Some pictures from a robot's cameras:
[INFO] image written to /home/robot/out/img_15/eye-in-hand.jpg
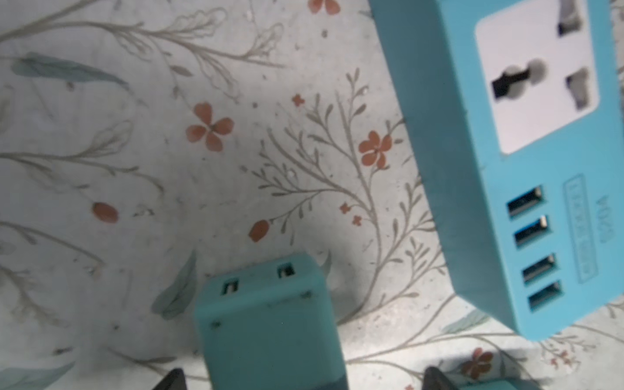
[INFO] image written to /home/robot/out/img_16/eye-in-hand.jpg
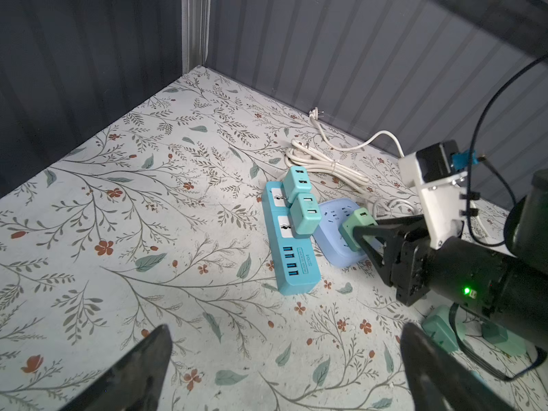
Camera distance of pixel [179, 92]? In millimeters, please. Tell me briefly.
It's roughly 486 millimetres from the lens.
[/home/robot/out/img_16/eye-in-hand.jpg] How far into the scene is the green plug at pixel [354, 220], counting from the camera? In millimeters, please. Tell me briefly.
It's roughly 314 millimetres from the lens.
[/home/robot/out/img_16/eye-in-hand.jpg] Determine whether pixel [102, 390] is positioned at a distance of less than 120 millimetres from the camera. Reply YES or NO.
YES
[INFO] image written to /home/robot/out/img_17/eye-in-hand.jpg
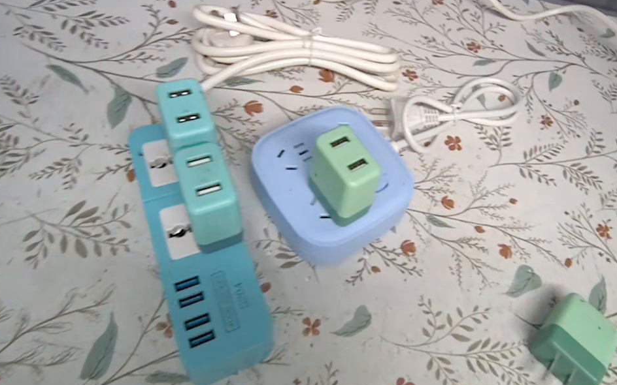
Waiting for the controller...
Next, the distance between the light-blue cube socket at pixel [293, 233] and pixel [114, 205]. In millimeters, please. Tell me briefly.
About 124 millimetres.
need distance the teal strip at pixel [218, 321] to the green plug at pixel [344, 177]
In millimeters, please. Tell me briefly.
It comes to 101 millimetres.
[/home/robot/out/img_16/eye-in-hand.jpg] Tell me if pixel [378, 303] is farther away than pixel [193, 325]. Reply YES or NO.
YES
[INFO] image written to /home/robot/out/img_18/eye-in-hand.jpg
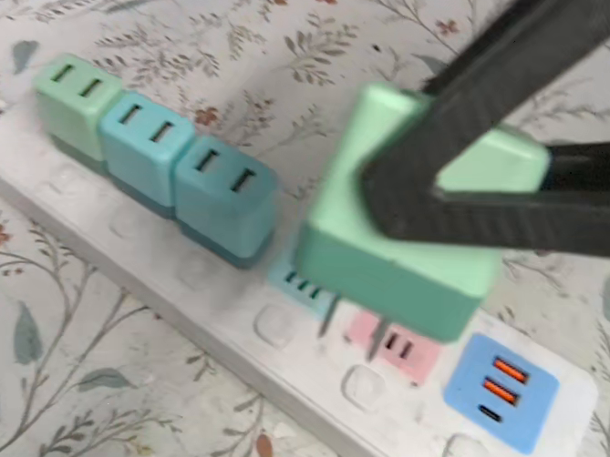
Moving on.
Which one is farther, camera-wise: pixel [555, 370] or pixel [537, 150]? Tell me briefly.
That's pixel [555, 370].
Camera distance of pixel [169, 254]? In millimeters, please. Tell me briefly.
Its depth is about 283 millimetres.
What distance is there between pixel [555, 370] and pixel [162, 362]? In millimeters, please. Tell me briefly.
163 millimetres or so.
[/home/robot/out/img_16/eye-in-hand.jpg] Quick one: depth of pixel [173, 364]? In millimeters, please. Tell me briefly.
Its depth is about 226 millimetres.
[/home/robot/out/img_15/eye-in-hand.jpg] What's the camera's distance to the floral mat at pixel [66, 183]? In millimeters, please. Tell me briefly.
Depth: 90 millimetres.
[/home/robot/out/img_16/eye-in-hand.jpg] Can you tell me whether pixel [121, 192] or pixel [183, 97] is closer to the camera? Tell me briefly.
Pixel [121, 192], by the look of it.
